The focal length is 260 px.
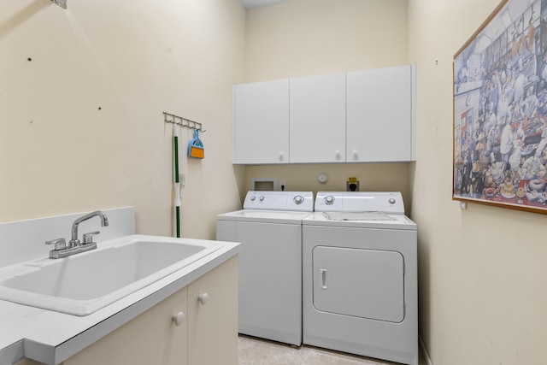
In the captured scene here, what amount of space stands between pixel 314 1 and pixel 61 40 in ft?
7.43

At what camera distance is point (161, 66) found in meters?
1.57

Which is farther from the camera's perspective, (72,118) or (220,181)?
(220,181)

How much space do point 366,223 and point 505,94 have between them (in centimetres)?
106

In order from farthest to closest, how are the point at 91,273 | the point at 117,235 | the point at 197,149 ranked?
1. the point at 197,149
2. the point at 117,235
3. the point at 91,273

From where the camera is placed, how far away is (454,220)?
1.18 metres

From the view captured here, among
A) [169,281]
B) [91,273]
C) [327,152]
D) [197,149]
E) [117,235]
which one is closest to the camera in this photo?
[169,281]

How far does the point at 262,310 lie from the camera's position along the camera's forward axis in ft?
6.15

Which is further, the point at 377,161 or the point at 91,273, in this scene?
the point at 377,161

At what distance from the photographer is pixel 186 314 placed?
2.68ft

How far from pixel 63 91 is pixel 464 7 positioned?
1.67 meters

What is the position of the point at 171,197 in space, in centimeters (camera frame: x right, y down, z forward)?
(-64, 9, 163)

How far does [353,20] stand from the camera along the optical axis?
2414mm

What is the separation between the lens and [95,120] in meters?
1.18

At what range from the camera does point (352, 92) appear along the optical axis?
212 centimetres

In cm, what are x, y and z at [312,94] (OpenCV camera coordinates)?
(33, -75, 222)

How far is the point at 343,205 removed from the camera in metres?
2.17

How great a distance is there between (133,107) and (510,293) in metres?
1.72

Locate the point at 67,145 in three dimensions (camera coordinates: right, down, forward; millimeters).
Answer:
(-847, -152, 1069)

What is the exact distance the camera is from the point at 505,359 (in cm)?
79

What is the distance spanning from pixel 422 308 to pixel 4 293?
2.11 metres

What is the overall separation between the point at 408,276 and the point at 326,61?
1.99 m

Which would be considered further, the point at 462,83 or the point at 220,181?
the point at 220,181
